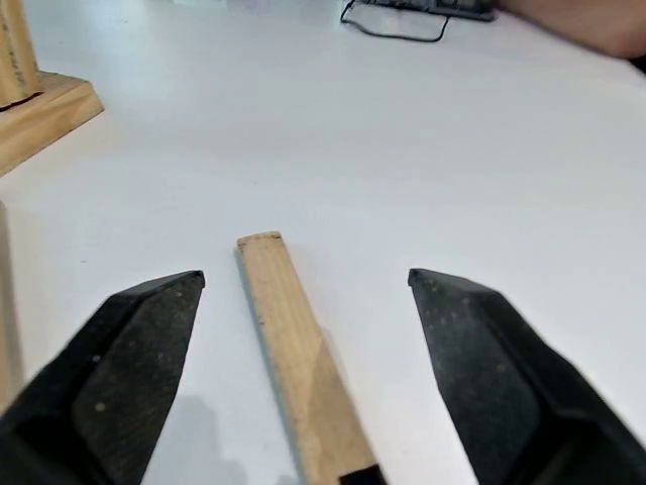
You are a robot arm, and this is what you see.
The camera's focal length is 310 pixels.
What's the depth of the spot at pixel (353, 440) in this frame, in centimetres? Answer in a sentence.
Looking through the camera, the spot at pixel (353, 440) is about 10.7 centimetres away.
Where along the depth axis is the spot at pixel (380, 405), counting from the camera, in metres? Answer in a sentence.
From where the picture was taken, the spot at pixel (380, 405) is about 0.117 metres away.
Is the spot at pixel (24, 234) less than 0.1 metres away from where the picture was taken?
No.
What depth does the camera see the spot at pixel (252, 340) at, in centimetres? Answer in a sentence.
The depth of the spot at pixel (252, 340) is 13.2 centimetres.
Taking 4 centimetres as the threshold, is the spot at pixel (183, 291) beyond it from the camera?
Yes.
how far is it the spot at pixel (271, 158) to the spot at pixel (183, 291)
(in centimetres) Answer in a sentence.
Between the spot at pixel (271, 158) and the spot at pixel (183, 291), the distance is 15.7 centimetres.
